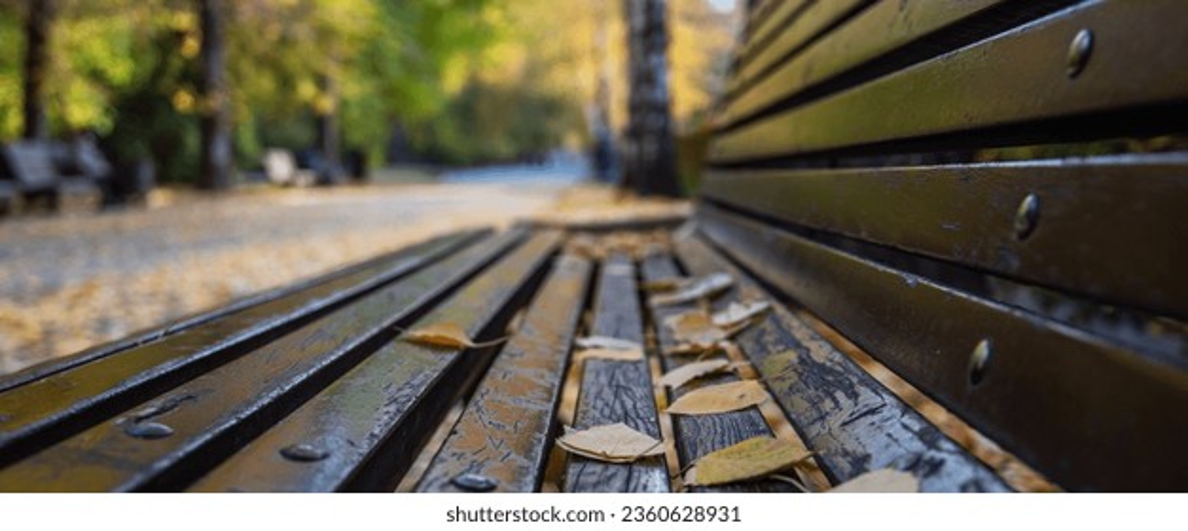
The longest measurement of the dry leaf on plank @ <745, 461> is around 6.5 cm.
